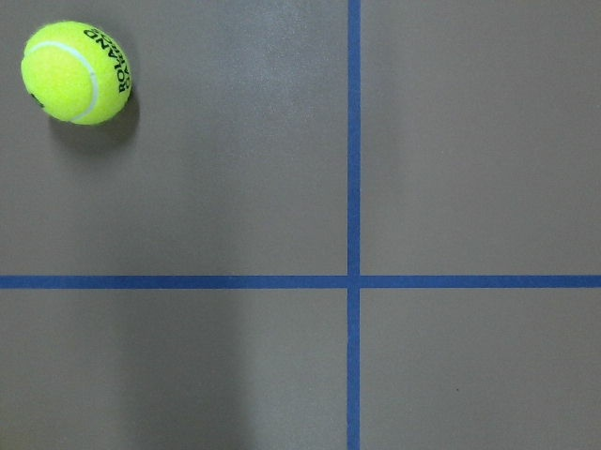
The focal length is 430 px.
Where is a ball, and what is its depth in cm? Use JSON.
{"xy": [76, 72], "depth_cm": 27.7}
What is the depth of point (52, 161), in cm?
33.4
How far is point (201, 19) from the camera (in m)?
0.343
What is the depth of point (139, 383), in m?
0.329
